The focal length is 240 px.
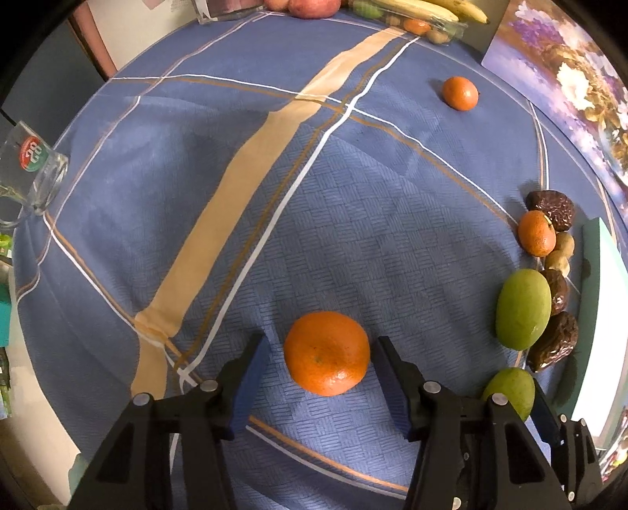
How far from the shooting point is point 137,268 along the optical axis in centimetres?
12.2

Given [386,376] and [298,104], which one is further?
[298,104]

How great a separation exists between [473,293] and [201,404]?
0.149 m

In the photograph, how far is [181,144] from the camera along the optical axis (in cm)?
13.9

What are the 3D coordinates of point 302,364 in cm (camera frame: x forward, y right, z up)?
(9.4, -0.6, -3.7)

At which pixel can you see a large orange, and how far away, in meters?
(326, 352), 0.092 meters

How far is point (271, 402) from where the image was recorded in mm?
111

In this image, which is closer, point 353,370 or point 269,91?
point 353,370

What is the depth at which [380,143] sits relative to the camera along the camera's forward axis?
14.1cm

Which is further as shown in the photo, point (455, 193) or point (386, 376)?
point (455, 193)

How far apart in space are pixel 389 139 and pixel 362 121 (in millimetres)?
24

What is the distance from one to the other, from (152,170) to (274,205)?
0.105m

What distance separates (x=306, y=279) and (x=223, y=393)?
0.070m

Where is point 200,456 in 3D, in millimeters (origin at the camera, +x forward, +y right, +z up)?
(43, -30, -46)

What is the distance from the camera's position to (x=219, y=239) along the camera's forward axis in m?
0.127

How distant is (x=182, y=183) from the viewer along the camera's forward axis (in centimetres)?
13.3

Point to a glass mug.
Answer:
(37, 172)

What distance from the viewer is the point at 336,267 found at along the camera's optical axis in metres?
0.125

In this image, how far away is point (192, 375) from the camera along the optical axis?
112mm
